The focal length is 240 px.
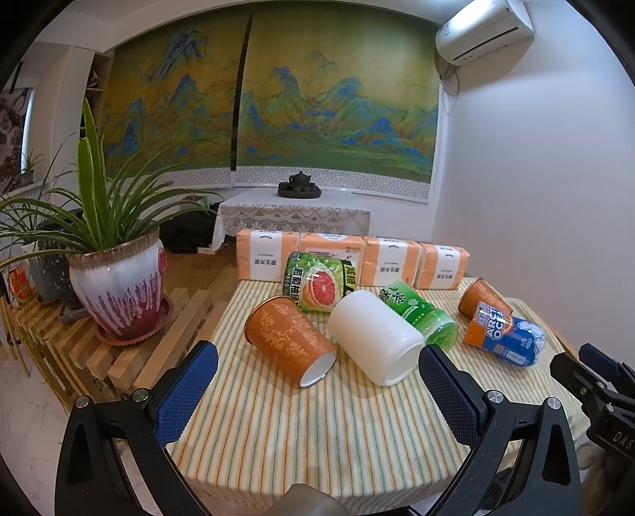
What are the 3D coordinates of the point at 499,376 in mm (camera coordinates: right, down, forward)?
(243, 144, 239)

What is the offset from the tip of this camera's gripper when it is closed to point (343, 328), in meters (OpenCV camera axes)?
(0.027, 0.028, 0.129)

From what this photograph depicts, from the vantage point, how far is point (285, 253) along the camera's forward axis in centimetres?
41.6

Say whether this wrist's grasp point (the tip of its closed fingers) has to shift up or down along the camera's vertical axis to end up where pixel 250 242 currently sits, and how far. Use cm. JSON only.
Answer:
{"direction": "up", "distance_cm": 8.3}

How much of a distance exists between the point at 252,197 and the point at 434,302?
1105 mm

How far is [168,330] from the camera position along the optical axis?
316 millimetres

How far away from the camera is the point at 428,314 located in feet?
0.887

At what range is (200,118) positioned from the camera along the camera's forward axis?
141.0cm

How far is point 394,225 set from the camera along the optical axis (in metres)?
1.808

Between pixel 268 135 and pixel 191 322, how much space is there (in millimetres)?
1573

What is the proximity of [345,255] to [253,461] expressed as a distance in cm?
34.1

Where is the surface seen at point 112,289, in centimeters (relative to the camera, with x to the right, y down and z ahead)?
(-24.4, 2.3, 21.1)

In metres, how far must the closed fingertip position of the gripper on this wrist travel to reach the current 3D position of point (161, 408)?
0.090

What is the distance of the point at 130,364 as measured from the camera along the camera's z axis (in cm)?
23.8

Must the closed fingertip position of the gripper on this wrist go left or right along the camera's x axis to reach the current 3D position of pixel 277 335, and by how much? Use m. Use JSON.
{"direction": "left", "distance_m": 0.040}

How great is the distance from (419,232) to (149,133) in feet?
7.834

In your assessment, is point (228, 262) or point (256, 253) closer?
point (256, 253)

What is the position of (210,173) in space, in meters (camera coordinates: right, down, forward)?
(-0.809, -0.724, 1.598)

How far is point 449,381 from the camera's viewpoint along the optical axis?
7.8cm

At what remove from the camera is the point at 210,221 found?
1.222 m

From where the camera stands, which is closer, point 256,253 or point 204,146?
point 256,253

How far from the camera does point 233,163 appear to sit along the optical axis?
158.5 cm

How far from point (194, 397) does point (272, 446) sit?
0.440ft

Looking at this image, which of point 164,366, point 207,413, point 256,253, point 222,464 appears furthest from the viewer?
point 256,253

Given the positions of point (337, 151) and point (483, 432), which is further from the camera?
point (337, 151)

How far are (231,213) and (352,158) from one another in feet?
3.263

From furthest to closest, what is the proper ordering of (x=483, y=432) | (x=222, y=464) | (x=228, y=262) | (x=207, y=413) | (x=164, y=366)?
(x=228, y=262) > (x=164, y=366) > (x=207, y=413) > (x=222, y=464) > (x=483, y=432)
